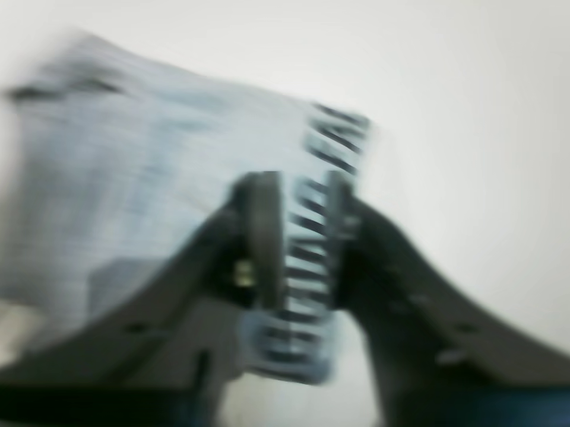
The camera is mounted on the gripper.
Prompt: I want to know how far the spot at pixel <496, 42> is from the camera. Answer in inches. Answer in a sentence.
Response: In this image, the depth of the spot at pixel <496, 42> is roughly 10.6 in.

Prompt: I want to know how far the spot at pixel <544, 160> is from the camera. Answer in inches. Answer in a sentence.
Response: In this image, the depth of the spot at pixel <544, 160> is roughly 10.8 in.

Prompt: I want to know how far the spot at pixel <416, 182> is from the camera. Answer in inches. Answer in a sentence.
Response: In this image, the depth of the spot at pixel <416, 182> is roughly 10.2 in.

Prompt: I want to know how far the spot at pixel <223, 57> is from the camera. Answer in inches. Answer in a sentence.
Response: In this image, the depth of the spot at pixel <223, 57> is roughly 9.1 in.

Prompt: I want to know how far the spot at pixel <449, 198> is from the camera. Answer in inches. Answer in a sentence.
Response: In this image, the depth of the spot at pixel <449, 198> is roughly 10.4 in.

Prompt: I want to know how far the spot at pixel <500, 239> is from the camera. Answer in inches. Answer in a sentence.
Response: In this image, the depth of the spot at pixel <500, 239> is roughly 10.6 in.

